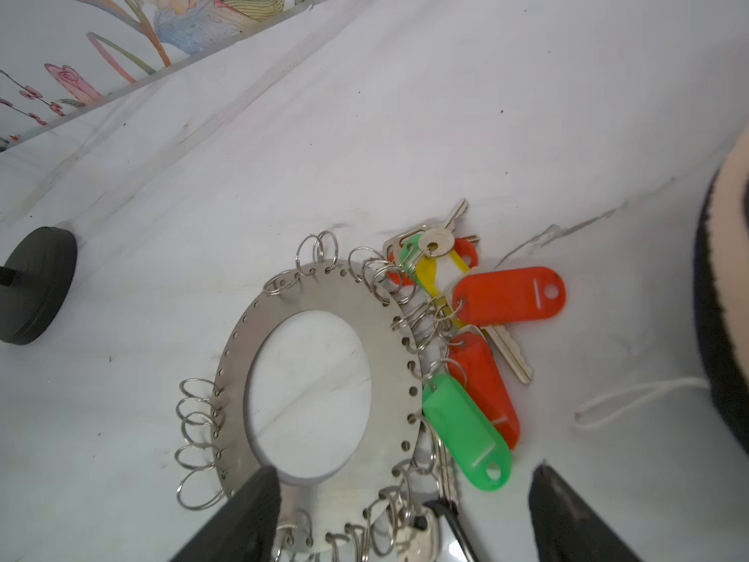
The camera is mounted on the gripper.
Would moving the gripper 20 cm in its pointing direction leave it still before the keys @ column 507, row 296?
no
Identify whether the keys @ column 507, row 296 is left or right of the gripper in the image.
right
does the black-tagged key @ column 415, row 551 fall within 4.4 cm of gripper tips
no
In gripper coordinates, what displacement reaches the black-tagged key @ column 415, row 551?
right by 0.7 cm, down by 7.4 cm, forward by 2.3 cm
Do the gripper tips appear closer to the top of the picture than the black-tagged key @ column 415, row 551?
yes
